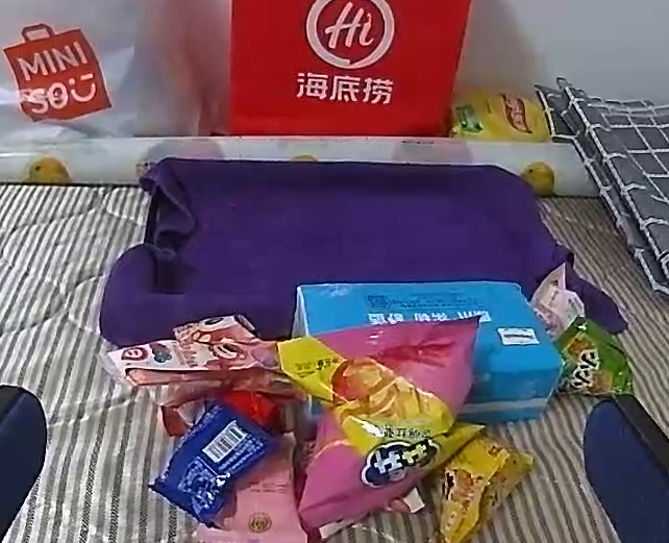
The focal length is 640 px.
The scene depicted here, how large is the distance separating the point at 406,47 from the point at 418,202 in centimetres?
15.4

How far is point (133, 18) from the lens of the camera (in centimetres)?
52.8

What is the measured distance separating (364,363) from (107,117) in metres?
0.40

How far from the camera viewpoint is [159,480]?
317mm

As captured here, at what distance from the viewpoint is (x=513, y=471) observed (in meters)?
0.35

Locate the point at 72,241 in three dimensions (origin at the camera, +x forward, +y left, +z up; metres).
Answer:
(0.522, 0.226, 0.023)

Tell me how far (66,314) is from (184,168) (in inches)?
7.56

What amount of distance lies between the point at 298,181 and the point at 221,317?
21.6 centimetres

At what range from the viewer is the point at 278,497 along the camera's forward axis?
31.1cm

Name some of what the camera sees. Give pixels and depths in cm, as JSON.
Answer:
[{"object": "blue packet", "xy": [213, 459], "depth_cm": 31.0}, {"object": "pink bag", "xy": [386, 421], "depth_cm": 30.0}, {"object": "white Miniso plastic bag", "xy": [50, 14], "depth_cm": 49.9}, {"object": "green packet", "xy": [592, 363], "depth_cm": 40.7}, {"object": "yellow packet", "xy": [474, 488], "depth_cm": 31.3}, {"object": "light blue box", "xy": [514, 352], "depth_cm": 37.9}]

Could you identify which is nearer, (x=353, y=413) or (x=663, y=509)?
(x=663, y=509)

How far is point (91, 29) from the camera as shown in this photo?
1.707 ft

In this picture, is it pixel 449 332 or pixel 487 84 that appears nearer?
pixel 449 332

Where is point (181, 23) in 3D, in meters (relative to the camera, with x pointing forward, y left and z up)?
(0.668, 0.172, 0.277)

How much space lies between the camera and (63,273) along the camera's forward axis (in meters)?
0.49

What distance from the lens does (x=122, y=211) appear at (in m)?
0.57

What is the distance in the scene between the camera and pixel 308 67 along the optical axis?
611 mm
